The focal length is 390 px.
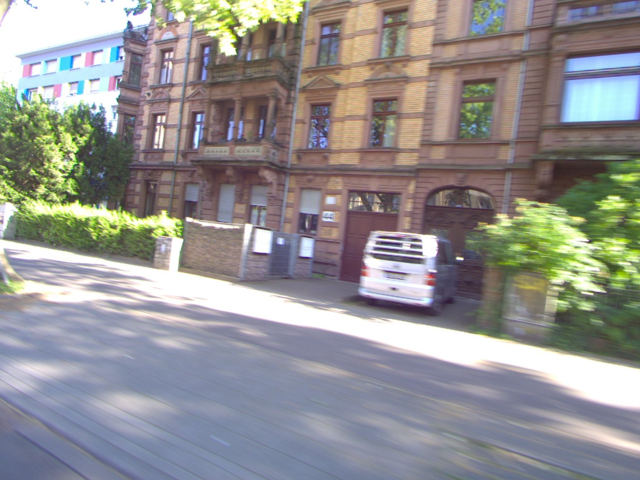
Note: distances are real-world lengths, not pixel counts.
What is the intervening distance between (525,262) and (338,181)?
390 inches

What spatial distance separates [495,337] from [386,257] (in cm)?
297

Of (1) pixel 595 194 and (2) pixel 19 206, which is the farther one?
(2) pixel 19 206

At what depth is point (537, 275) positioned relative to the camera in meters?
7.84

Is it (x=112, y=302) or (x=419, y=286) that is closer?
(x=112, y=302)

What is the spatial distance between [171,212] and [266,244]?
423 inches

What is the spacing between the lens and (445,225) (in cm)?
1512

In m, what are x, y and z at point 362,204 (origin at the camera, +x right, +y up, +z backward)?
(1.98, 1.60, -18.60)

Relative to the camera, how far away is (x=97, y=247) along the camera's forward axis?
1468 centimetres

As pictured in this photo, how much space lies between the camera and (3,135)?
17.0 m

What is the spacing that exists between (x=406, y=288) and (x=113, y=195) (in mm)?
14938

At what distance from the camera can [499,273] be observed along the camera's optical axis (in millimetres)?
8316

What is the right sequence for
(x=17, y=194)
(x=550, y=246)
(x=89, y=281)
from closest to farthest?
(x=550, y=246) → (x=89, y=281) → (x=17, y=194)

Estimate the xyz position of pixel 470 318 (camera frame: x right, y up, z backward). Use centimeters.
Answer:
(393, -197, -1040)

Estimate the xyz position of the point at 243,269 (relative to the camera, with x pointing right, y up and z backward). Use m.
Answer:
(-2.30, -0.86, -11.85)

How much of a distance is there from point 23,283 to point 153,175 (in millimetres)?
15518

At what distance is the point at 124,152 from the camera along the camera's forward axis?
20070 mm

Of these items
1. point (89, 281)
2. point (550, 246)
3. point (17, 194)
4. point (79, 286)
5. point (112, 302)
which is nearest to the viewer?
point (112, 302)

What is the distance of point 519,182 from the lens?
1364cm

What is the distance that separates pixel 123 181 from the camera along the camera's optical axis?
1898 centimetres

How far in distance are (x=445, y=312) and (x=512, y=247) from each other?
11.6 ft

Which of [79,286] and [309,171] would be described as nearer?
[79,286]

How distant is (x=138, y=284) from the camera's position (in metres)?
9.25
